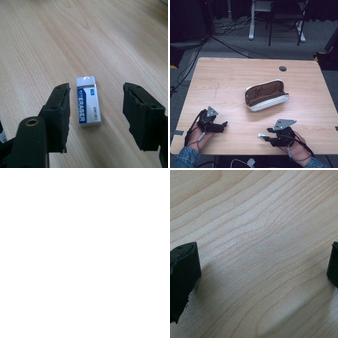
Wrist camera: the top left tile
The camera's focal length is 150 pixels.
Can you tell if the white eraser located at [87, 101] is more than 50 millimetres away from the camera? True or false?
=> True.
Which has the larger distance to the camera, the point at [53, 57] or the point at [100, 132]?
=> The point at [53, 57].
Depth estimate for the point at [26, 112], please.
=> 136 millimetres.
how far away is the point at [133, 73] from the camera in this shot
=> 147 millimetres.
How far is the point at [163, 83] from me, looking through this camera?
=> 140 millimetres.
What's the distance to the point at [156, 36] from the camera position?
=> 167 millimetres.
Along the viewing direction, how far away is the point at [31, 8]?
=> 204 millimetres.
